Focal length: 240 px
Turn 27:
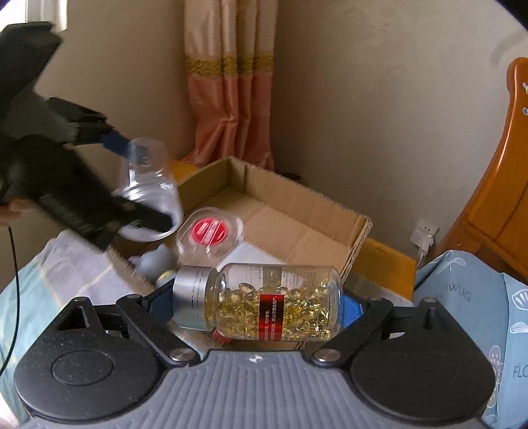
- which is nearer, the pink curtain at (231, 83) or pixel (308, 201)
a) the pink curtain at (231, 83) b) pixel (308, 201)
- b
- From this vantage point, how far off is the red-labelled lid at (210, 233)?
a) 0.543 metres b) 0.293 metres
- b
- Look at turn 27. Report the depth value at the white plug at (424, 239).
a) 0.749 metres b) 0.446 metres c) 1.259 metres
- a
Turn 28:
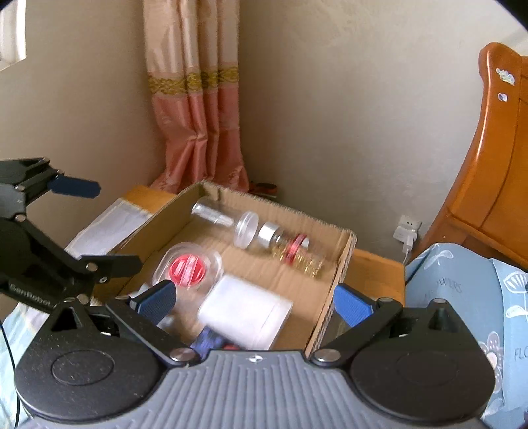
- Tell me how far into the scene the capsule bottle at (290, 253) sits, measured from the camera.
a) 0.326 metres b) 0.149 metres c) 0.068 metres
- a
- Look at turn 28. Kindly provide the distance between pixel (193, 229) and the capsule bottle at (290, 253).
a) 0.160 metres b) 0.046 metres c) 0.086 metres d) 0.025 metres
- a
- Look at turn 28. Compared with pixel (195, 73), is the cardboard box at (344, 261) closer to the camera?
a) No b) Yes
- b
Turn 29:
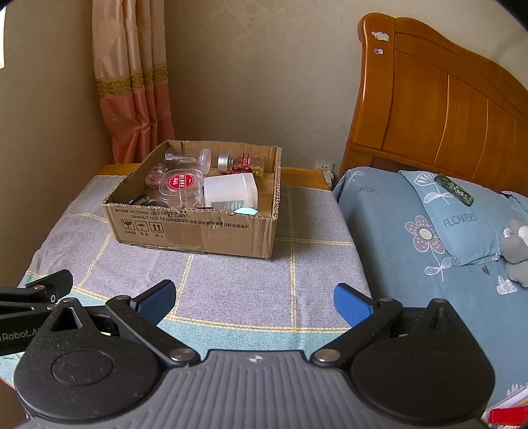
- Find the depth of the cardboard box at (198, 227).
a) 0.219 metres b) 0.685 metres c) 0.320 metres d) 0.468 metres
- c
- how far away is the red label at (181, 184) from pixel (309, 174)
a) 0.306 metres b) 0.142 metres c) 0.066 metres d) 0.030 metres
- a
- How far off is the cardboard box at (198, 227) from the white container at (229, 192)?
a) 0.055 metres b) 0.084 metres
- b
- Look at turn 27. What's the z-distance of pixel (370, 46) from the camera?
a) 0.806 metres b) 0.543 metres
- b
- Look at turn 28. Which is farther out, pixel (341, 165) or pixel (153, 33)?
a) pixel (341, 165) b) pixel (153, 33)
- a
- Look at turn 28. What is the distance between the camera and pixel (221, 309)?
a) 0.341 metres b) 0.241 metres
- b
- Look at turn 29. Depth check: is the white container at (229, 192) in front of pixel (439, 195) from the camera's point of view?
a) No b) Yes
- b
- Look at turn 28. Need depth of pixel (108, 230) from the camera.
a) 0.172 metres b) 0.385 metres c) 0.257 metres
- b
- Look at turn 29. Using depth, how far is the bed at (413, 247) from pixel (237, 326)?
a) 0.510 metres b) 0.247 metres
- a
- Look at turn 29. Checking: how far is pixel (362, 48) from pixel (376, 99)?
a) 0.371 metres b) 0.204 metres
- b
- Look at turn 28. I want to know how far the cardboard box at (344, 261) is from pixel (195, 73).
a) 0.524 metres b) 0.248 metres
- a
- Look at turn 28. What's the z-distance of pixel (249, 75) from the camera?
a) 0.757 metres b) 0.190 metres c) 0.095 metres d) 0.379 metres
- a
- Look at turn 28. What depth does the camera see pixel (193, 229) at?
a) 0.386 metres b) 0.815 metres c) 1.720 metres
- a
